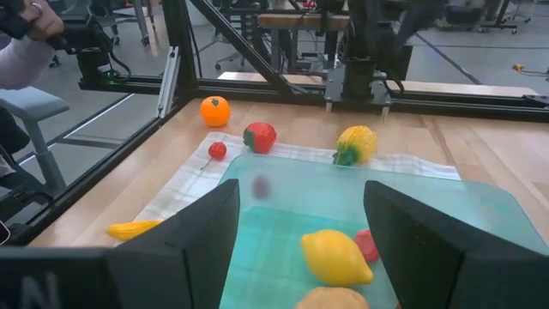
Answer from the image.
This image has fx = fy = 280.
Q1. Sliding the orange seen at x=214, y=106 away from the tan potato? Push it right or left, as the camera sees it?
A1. left

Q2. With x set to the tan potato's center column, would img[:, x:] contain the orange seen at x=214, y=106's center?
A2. no

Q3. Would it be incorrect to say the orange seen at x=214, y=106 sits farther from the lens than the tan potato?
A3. no

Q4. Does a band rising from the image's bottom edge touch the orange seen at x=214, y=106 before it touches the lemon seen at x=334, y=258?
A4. no

